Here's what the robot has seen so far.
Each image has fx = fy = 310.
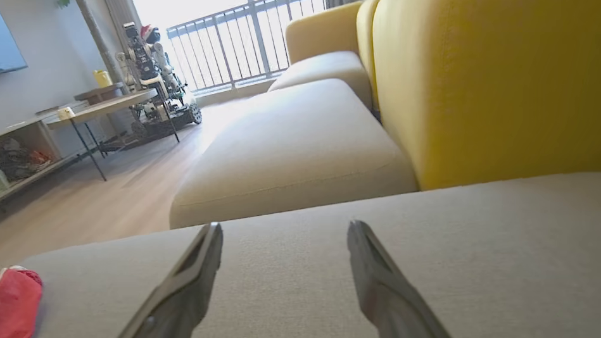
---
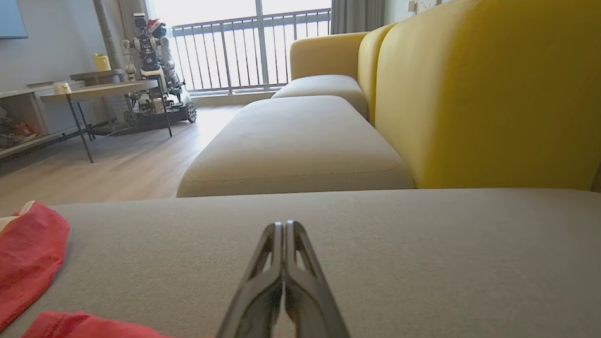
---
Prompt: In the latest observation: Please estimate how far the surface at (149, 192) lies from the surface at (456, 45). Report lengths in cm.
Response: Straight line: 143.8 cm.

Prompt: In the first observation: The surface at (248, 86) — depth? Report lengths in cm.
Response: It's about 392.5 cm away.

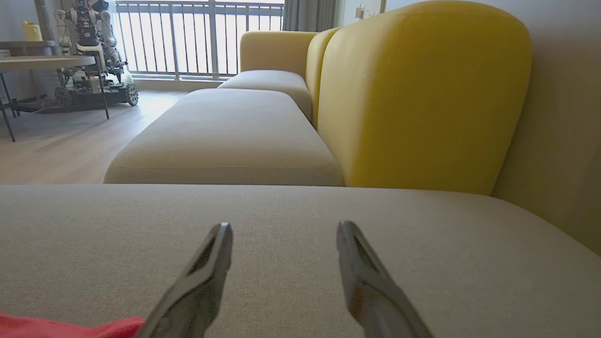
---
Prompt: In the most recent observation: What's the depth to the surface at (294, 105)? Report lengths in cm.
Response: Roughly 135.7 cm from the viewpoint.

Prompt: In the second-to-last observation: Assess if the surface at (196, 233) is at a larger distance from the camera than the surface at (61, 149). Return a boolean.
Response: False

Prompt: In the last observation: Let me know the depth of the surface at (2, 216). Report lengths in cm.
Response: It's 37.0 cm away.

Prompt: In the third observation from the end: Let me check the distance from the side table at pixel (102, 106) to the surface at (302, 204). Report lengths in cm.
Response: It comes to 217.2 cm.

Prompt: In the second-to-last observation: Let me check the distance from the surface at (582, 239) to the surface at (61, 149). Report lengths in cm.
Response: Roughly 319.4 cm.

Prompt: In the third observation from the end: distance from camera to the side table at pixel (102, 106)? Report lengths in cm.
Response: Roughly 221.0 cm.

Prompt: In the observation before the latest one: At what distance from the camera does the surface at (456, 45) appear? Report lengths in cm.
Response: About 62.5 cm.

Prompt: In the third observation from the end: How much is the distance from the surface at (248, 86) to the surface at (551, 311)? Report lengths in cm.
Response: They're about 393.9 cm apart.

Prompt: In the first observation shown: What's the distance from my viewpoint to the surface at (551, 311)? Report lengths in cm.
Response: It's roughly 24.2 cm from the lens.

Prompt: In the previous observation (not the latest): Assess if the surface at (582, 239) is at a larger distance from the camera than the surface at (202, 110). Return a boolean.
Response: False

